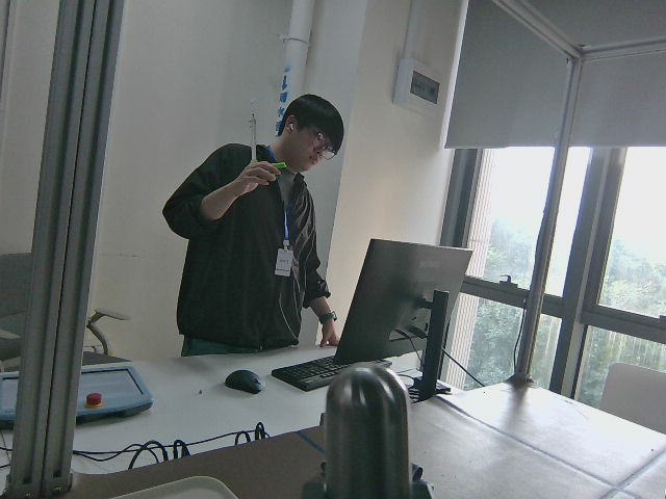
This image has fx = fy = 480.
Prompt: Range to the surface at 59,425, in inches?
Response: 22.7 in

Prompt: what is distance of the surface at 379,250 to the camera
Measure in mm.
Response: 1122 mm

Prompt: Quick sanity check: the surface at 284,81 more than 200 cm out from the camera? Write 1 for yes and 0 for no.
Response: 1

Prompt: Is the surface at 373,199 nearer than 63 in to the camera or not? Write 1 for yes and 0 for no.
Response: 0

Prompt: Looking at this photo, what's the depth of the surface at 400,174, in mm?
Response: 2770 mm

